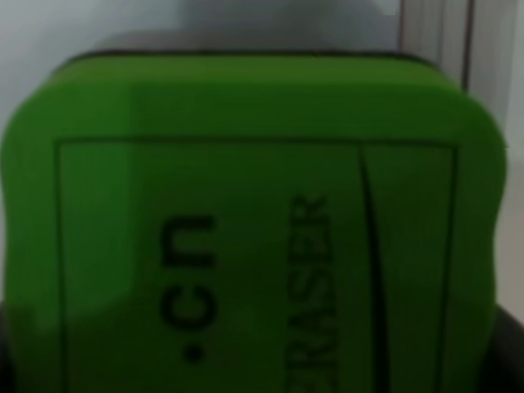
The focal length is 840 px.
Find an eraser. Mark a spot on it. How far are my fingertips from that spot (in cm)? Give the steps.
Where the fingertips would meet: at (239, 338), depth ≈ 12.0 cm
Eraser: at (252, 259), depth ≈ 9.4 cm
Forward = object depth - fingertip depth = 9.4 - 12.0 = -2.6 cm
Right of the fingertips ≈ 0.1 cm
Down from the fingertips ≈ -1.5 cm
Straight-line distance = √(forward² + right² + down²) = √((-2.6)² + 0.1² + (-1.5)²) = 3.0 cm
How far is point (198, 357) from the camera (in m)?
0.096
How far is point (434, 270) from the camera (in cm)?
9.4
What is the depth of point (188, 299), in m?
0.094
